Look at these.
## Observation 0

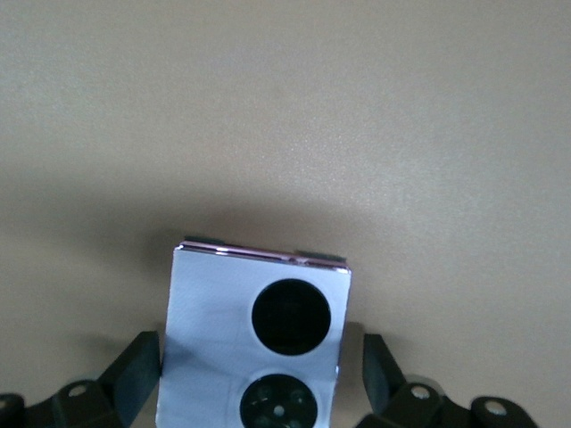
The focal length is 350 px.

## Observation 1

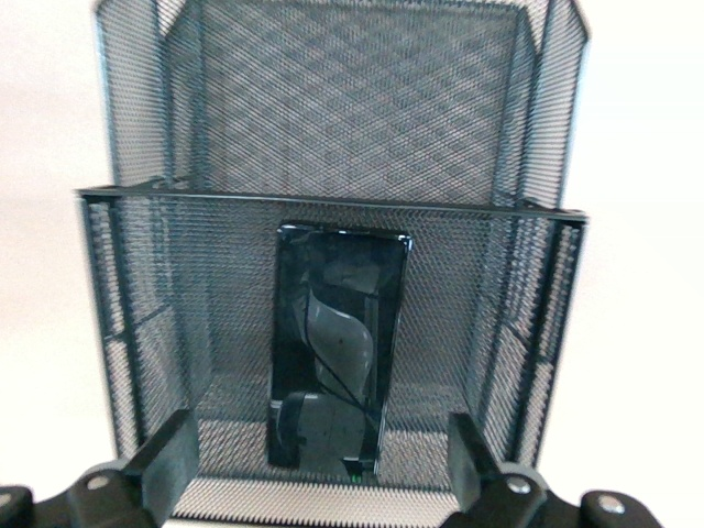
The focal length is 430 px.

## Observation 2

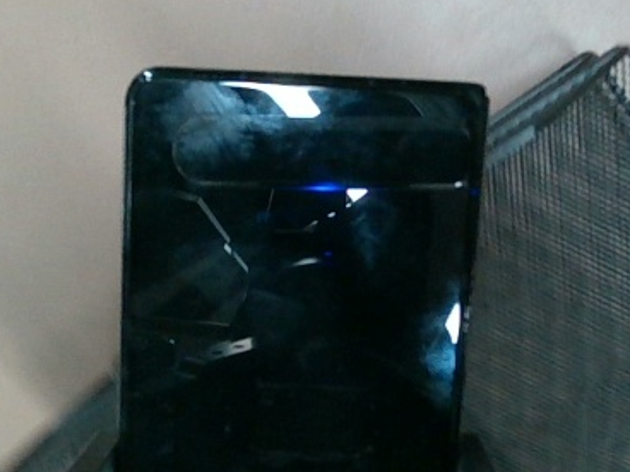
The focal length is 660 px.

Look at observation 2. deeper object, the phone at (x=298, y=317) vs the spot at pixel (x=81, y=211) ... spot at pixel (x=81, y=211)
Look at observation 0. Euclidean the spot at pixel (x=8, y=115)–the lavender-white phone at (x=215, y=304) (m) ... 0.129
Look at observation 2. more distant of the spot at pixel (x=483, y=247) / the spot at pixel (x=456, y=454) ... spot at pixel (x=483, y=247)
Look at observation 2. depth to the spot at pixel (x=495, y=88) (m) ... 0.326
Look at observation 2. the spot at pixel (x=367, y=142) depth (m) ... 0.128
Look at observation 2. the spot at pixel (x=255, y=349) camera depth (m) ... 0.134
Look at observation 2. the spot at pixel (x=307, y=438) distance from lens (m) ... 0.136
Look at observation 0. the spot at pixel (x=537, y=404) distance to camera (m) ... 0.160
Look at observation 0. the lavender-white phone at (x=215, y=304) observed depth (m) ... 0.141
